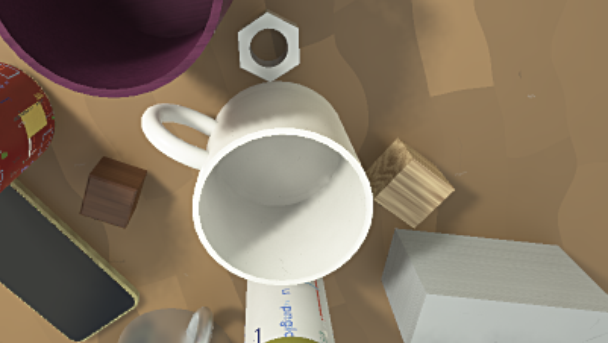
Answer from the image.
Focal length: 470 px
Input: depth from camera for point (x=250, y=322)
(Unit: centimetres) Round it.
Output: 27 cm.
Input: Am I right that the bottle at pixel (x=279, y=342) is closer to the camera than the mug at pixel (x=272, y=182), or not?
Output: Yep.
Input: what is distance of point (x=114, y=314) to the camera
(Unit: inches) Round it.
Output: 13 in.
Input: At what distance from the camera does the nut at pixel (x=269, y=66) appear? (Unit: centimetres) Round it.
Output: 26 cm.
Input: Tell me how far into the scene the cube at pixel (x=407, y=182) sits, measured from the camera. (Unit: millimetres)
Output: 272 mm.
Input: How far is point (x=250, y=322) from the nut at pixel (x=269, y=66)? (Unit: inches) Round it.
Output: 6 in.
